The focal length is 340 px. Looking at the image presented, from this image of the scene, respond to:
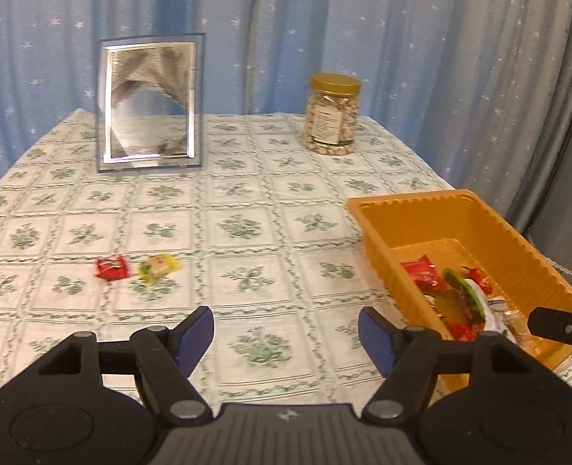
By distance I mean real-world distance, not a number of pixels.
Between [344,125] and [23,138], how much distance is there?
2.726ft

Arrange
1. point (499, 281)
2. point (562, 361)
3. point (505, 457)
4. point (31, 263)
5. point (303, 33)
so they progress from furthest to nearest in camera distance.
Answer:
point (303, 33)
point (499, 281)
point (31, 263)
point (562, 361)
point (505, 457)

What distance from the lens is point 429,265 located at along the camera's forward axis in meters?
0.349

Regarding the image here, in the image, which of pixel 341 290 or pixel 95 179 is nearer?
pixel 341 290

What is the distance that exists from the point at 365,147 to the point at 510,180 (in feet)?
2.918

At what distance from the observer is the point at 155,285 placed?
332mm

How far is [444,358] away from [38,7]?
3.095 feet

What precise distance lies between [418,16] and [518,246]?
75.6 centimetres

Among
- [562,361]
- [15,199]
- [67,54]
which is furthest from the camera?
[67,54]

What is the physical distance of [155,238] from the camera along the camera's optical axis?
1.272 feet

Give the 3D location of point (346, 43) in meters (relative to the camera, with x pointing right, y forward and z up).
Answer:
(0.152, 0.744, 0.473)

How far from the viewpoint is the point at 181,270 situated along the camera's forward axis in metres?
0.354

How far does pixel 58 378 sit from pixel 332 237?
1.248ft

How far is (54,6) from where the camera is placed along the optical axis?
1.676 feet

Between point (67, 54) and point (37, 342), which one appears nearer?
point (37, 342)

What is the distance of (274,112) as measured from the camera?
33.24 inches

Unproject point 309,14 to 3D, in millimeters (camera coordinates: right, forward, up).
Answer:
(58, 719, 544)

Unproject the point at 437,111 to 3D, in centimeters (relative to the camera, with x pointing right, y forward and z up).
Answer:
(47.0, 92.8, 37.6)

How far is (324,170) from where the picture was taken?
1.837ft

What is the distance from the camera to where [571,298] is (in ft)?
0.894

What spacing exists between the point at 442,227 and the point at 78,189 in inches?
21.26

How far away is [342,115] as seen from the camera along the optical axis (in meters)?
0.570

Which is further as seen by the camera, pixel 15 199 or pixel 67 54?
pixel 67 54
